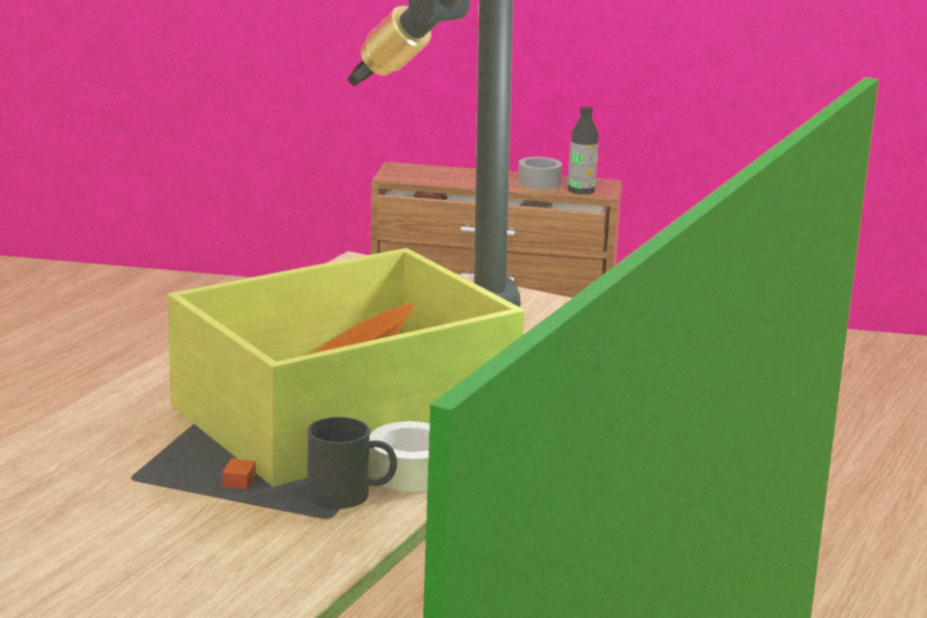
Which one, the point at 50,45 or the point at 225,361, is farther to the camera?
the point at 50,45

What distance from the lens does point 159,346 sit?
15.662ft

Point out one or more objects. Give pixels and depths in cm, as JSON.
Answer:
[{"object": "block", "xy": [238, 473], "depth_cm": 225.9}]

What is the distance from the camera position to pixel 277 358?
8.431ft

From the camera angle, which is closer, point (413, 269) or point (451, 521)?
point (451, 521)

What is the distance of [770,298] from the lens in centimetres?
230.6

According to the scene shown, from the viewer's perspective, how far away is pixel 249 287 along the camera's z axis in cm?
250.1

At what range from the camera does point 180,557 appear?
209.5 centimetres

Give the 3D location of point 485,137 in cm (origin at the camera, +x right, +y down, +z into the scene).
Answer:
(3.2, -25.2, 256.4)

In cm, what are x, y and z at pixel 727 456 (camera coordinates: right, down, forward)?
(34.4, 19.2, 226.8)

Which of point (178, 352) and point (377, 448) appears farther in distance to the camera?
point (178, 352)

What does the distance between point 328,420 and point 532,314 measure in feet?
2.324

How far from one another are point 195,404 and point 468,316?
16.23 inches

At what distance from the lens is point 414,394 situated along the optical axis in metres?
2.364

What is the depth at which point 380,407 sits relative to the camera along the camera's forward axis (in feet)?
7.665

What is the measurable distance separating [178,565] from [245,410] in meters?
0.285

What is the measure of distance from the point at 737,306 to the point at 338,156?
3073mm

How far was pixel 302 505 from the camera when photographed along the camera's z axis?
2.228 meters
